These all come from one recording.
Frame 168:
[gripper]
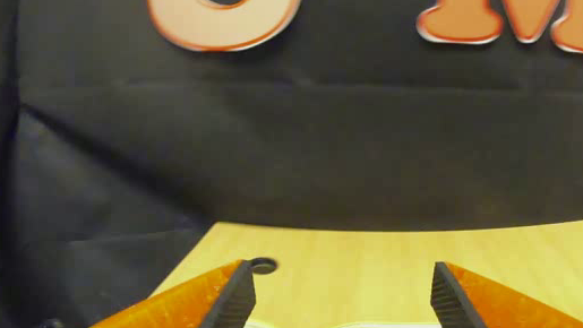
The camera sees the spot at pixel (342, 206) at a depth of 682 mm.
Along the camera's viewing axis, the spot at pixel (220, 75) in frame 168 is 588 mm out.
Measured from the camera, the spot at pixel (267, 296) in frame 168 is 538 mm away.
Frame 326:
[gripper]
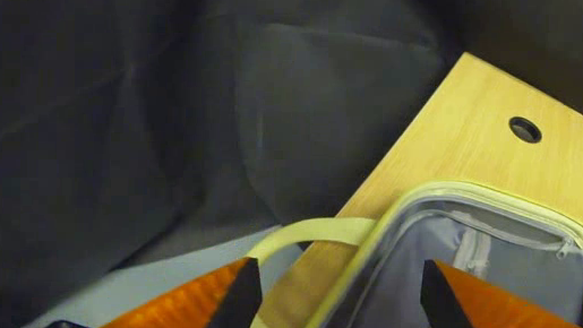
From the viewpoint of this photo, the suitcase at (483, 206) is 284 mm away.
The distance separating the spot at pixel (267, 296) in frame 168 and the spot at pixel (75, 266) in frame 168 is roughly 522 mm.
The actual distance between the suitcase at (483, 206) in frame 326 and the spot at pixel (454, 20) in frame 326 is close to 422 mm.
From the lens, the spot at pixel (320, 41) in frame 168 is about 522 mm away.
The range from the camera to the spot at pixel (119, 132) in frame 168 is 693 mm.
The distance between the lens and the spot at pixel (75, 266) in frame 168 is 731 mm.
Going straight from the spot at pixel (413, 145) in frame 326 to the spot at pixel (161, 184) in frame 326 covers 597 mm.
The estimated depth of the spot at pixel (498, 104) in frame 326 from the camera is 487 mm.
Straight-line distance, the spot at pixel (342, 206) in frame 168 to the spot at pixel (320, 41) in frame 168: 349 mm.
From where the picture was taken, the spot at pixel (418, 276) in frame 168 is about 559 mm away.
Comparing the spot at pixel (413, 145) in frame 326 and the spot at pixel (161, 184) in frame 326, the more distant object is the spot at pixel (161, 184) in frame 326.
